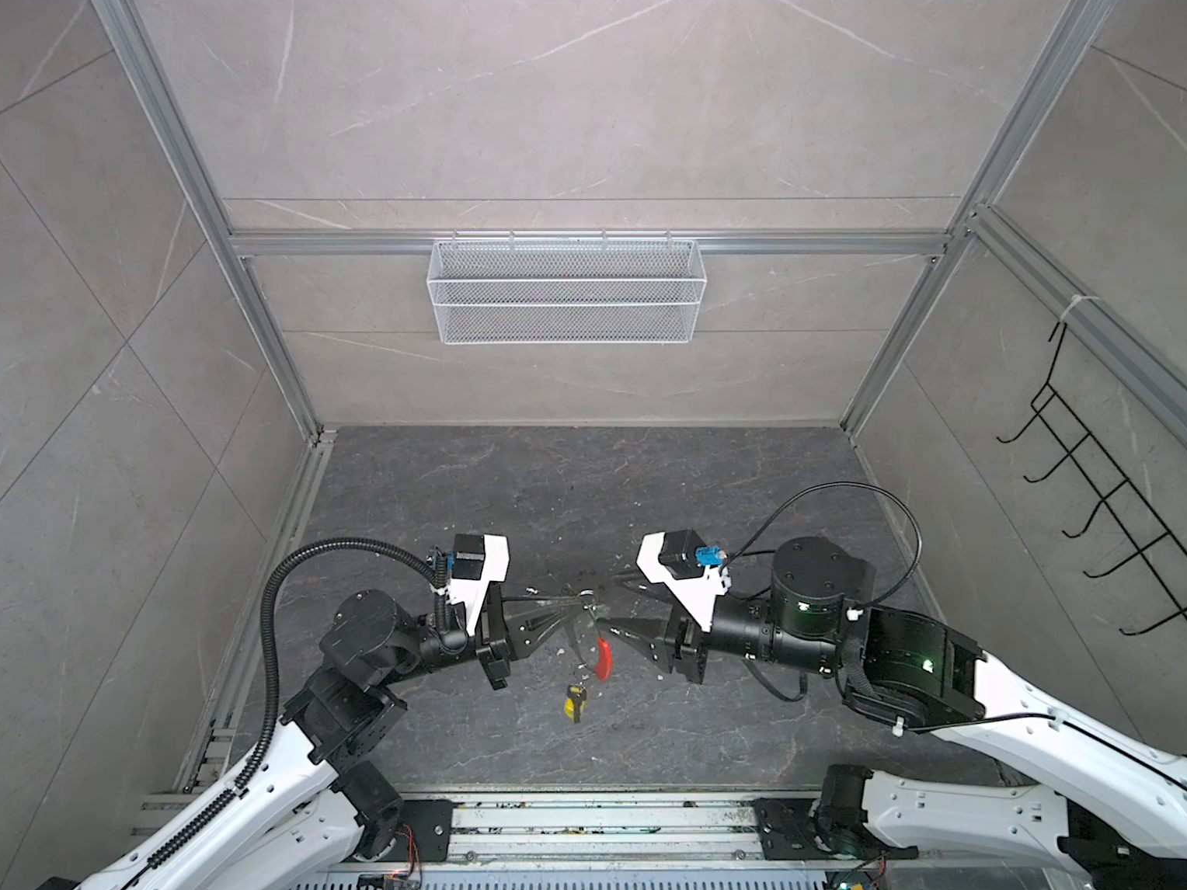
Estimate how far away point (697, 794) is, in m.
0.790
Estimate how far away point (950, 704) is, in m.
0.404
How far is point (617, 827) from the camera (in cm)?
76.5
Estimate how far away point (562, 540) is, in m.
1.050
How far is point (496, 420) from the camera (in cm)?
126.8
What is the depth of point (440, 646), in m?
0.528
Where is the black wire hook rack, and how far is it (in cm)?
(1086, 455), 73.4 cm
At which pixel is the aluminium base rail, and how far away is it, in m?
(489, 828), 0.764 m
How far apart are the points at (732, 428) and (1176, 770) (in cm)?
87.9
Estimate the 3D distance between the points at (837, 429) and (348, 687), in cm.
111.9
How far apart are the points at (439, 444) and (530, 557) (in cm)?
34.7
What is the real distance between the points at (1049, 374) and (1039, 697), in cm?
55.3
